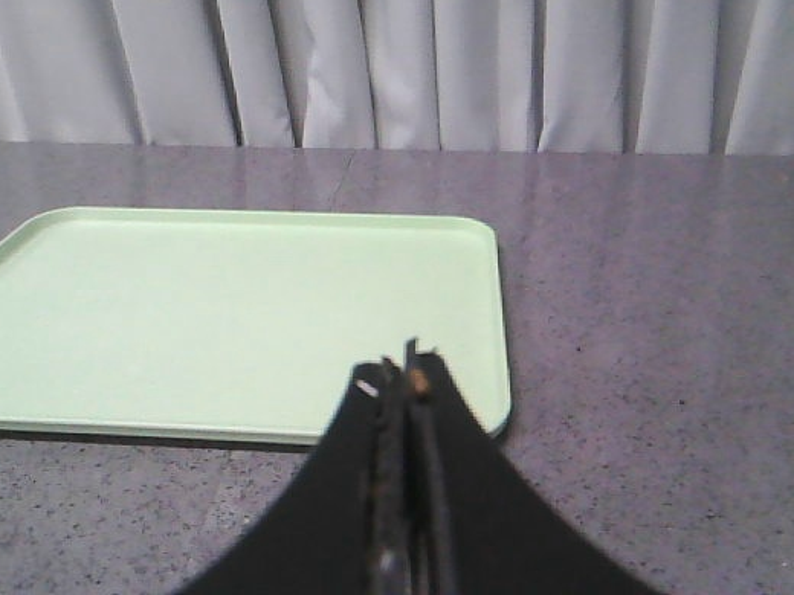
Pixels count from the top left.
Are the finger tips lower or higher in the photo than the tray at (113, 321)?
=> lower
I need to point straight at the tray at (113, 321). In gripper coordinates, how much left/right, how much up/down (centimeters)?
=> left: 18.0 / down: 16.5
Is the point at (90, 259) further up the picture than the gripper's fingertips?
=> yes
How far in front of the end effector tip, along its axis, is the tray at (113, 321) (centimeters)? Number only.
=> 32.9
